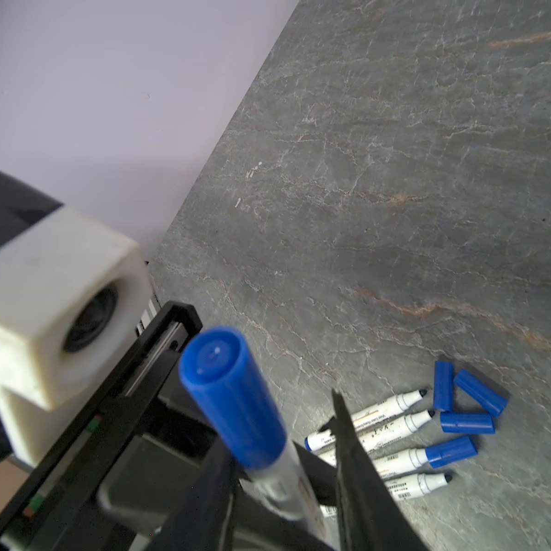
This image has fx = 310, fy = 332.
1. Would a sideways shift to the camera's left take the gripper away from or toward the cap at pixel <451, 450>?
away from
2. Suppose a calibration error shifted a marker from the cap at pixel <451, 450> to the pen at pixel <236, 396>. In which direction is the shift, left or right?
left
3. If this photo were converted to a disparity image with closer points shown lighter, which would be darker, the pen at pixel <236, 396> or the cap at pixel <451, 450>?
the cap
